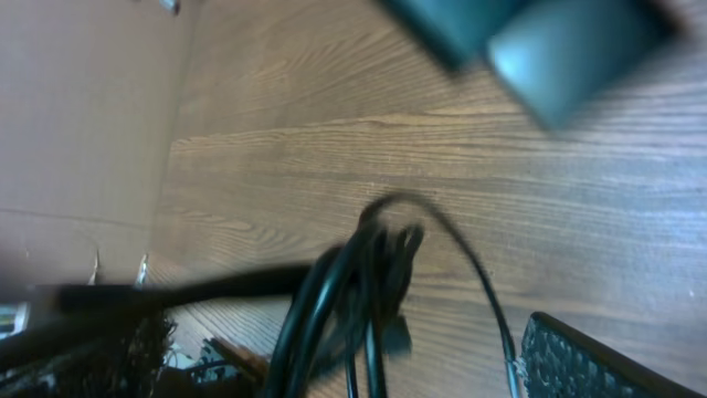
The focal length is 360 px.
* **the point at (249, 363) camera depth:** 21.1 inches
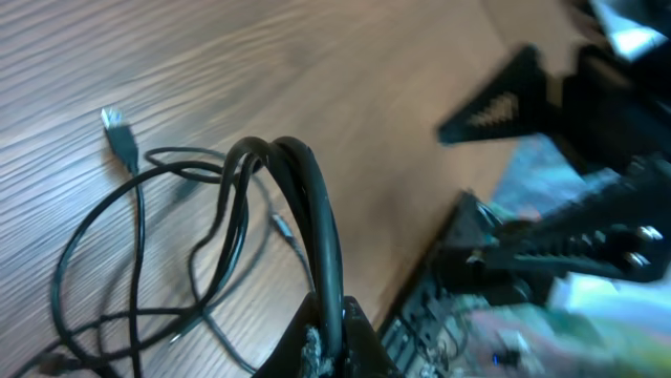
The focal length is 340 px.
* **the point at (224, 50) camera depth:** 14.3 inches
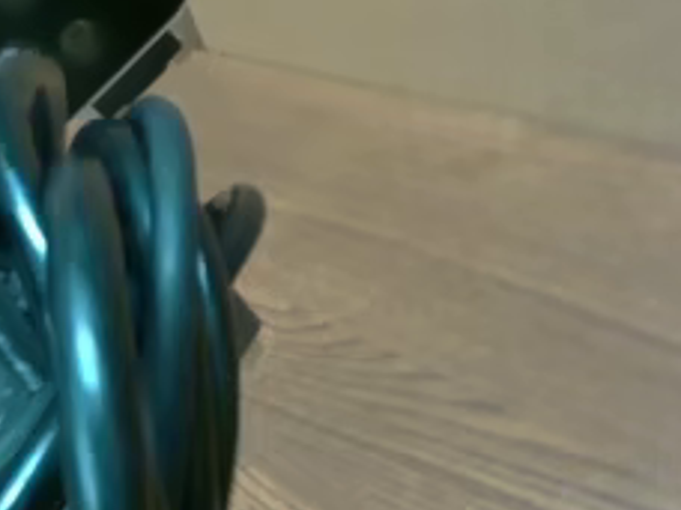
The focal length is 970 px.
* **the point at (407, 368) camera depth:** 25.3 inches
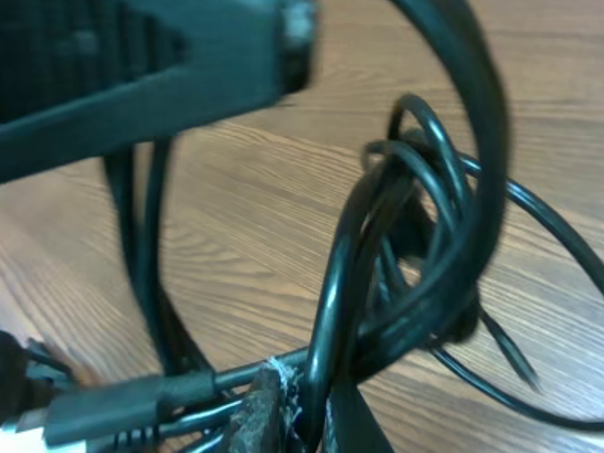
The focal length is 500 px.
* **the point at (313, 275) camera depth:** 19.2 inches
